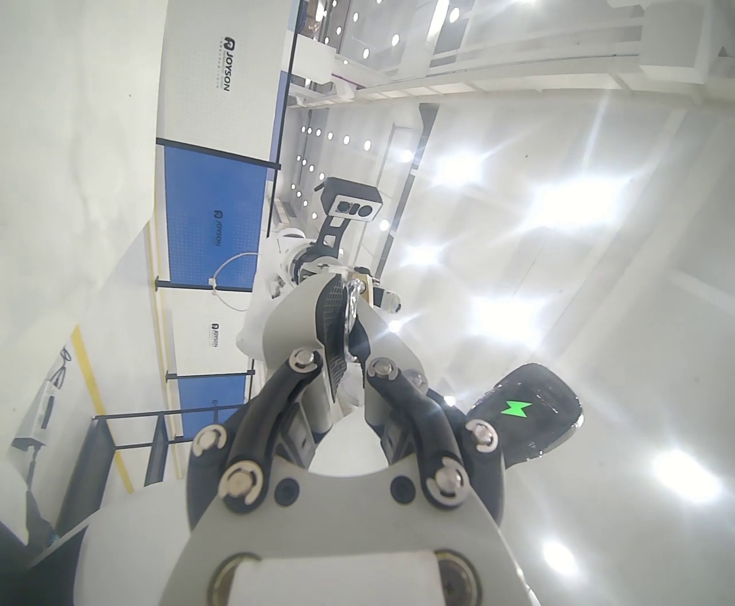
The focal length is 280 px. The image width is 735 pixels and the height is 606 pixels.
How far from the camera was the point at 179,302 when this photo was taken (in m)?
3.097

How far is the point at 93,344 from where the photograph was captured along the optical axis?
1654 millimetres

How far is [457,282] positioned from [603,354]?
6.876ft

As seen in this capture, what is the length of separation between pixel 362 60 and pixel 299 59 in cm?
172.1

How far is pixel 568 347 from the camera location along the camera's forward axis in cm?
311.7

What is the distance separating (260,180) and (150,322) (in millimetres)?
1913

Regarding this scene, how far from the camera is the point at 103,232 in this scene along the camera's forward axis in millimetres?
337

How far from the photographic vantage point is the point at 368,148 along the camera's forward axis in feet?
20.153

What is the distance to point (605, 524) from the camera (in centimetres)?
259.2

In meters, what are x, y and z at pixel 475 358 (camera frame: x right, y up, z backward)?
(1.810, -0.844, -4.148)

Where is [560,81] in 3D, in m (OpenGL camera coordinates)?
(2.304, 2.505, -2.872)

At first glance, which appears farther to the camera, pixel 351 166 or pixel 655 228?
pixel 351 166

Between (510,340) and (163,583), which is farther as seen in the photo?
(510,340)

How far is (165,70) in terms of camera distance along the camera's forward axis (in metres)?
2.028

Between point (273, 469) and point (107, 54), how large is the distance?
0.448 m

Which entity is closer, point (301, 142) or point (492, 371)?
point (492, 371)

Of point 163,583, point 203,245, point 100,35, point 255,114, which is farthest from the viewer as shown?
point 203,245

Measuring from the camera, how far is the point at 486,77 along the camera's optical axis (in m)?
3.440

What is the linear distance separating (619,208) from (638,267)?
0.642 m

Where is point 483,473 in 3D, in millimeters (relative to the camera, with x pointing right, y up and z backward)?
(32, -43, -67)

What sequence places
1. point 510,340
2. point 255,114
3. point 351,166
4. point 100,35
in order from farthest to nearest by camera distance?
point 351,166, point 510,340, point 255,114, point 100,35

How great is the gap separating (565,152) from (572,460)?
3.567 m

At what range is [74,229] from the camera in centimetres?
26.2
